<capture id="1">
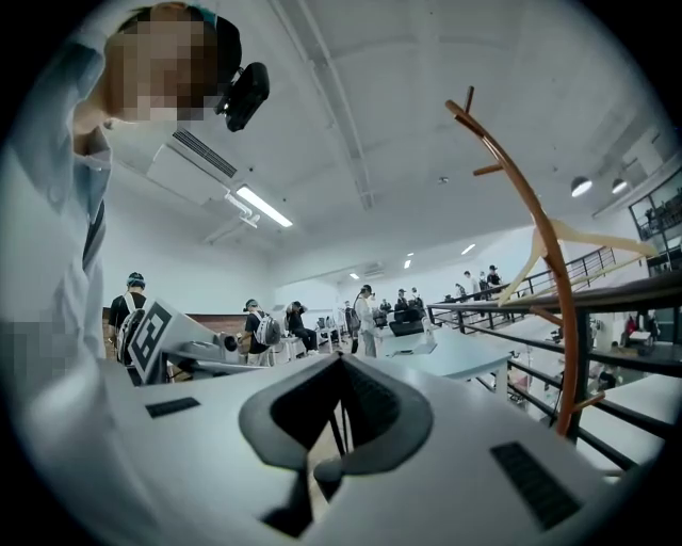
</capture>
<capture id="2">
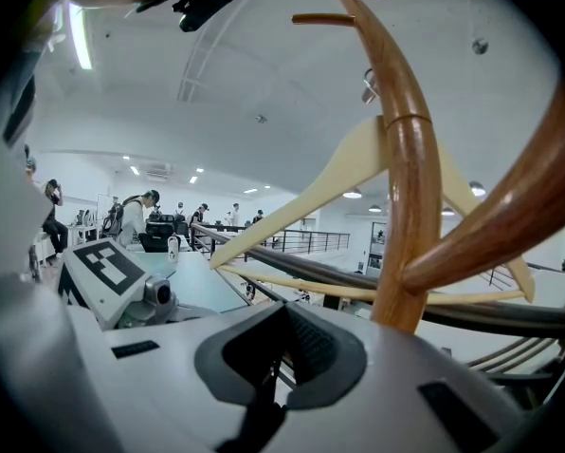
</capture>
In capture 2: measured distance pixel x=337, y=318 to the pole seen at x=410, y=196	0.08 m
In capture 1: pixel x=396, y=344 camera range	1.60 m
